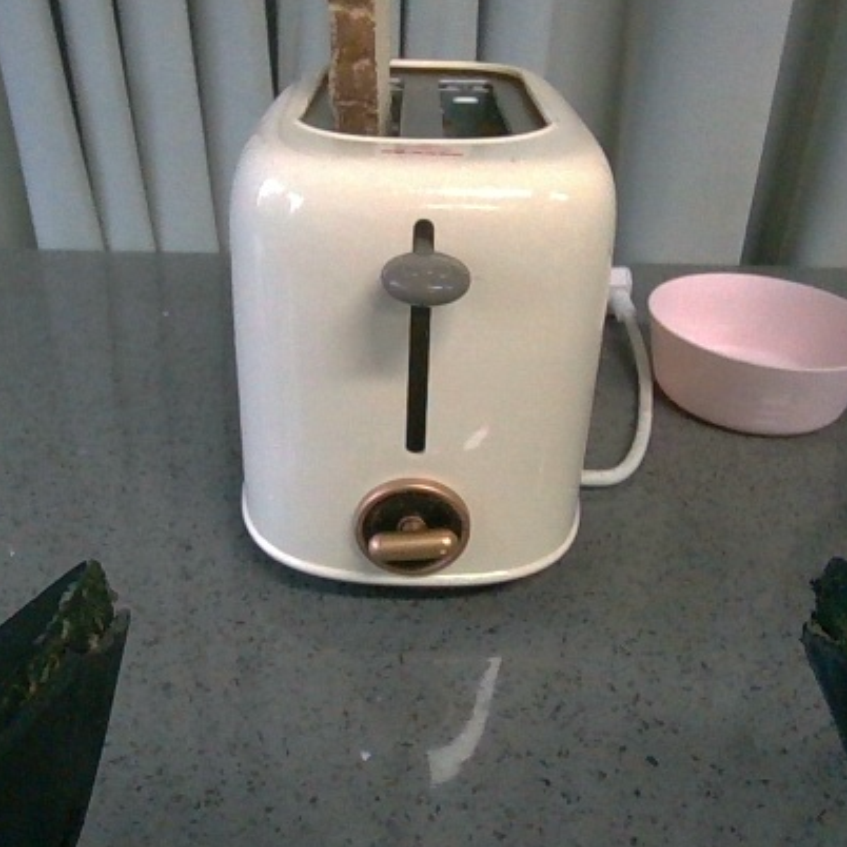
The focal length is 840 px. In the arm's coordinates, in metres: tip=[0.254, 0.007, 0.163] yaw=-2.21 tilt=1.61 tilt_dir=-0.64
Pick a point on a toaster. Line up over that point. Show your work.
Toaster: at (420, 268)
Going straight down, the gripper lands: below the image
Offset right in the image ≈ 0.004 m
Offset up in the image ≈ 0.135 m
Image right, in the arm's axes = (cos(yaw), sin(yaw)) = (cos(-2.21), sin(-2.21)) = (-0.597, -0.803)
Image up, in the arm's axes = (-sin(yaw), cos(yaw)) = (0.803, -0.597)
Move = offset right × image right + offset up × image up = 0.004 × (-0.597, -0.803) + 0.135 × (0.803, -0.597) = (0.106, -0.084) m
Target = tip + move = (0.254, 0.007) + (0.106, -0.084) = (0.360, -0.077) m
Distance to move = √(0.106² + (-0.084)²) = 0.135 m
Lined up already (within 0.02 m)? 0.135 ≥ 0.02, so no
